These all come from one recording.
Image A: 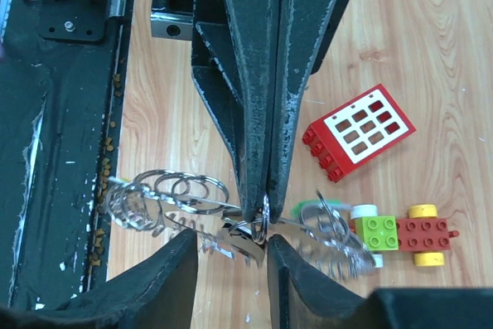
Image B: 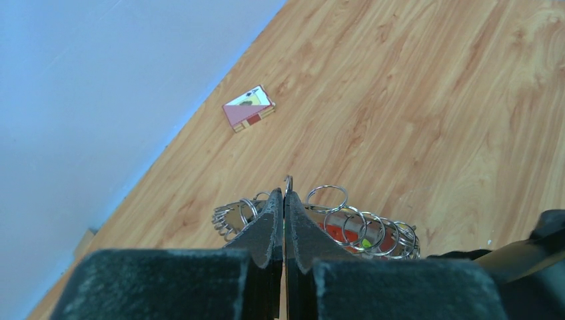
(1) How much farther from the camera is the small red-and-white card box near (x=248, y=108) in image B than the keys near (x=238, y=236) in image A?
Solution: 421 mm
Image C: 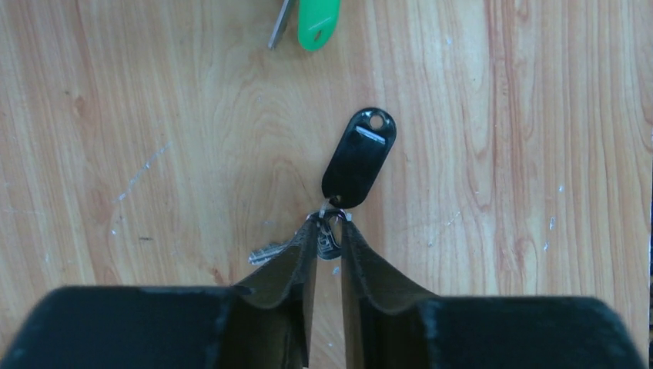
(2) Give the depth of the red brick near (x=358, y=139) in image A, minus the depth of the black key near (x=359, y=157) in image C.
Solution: 208 mm
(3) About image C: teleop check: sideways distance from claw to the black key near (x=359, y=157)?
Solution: 13 mm right
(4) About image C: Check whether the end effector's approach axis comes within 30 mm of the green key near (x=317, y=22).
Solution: no
